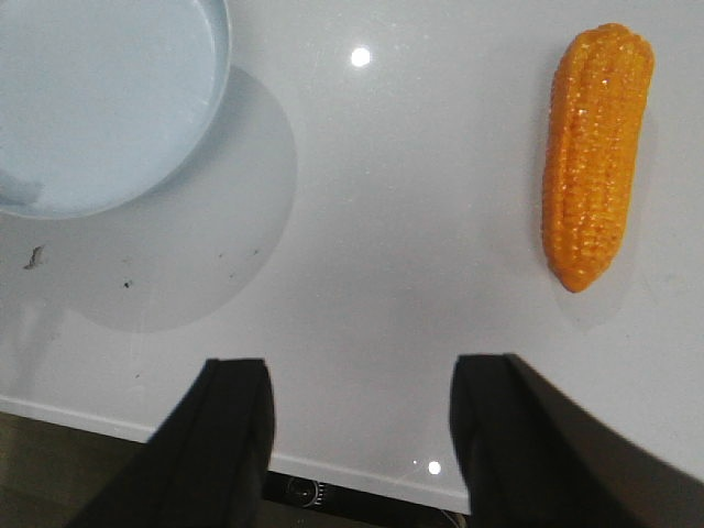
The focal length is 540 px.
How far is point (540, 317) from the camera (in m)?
0.289
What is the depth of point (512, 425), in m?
0.091
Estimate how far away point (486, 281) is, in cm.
29.9
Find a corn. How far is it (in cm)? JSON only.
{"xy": [605, 70], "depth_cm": 26.5}
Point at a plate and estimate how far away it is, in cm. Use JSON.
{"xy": [113, 85], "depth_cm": 35.3}
